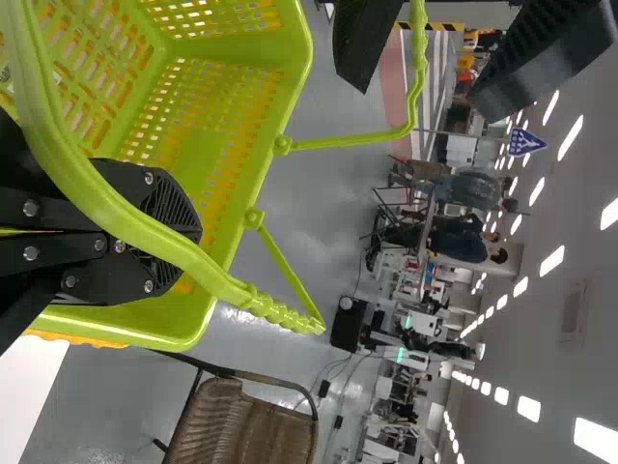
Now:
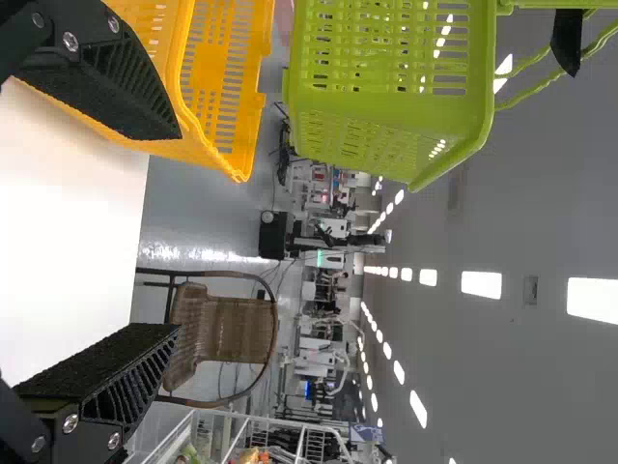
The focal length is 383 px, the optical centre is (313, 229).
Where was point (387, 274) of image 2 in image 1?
[478, 387]
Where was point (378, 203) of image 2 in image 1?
[477, 303]
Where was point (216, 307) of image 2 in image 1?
[249, 410]
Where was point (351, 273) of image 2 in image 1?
[437, 375]
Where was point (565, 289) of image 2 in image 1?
out of view
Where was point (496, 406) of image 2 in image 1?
out of view
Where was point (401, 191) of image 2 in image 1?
[504, 296]
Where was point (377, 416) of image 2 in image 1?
out of view
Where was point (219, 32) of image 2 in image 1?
[205, 112]
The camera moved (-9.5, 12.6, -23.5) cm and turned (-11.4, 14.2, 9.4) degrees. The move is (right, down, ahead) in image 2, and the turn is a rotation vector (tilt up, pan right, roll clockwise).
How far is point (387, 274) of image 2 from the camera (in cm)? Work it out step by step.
Same point in image 1: (478, 387)
Lens distortion: small
Without the rotation = (478, 387) rotated by (11.4, -14.2, -9.4) degrees = (384, 278)
Shift in y = 278 - 274 = 4 px, too small to triangulate
Estimated depth ≈ 823.5 cm
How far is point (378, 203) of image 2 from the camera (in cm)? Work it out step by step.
Same point in image 1: (477, 303)
Lens distortion: small
Without the rotation = (477, 303) rotated by (11.4, -14.2, -9.4) degrees = (375, 205)
Shift in x = 375 - 378 = -3 px, too small to triangulate
Estimated depth ≈ 802.8 cm
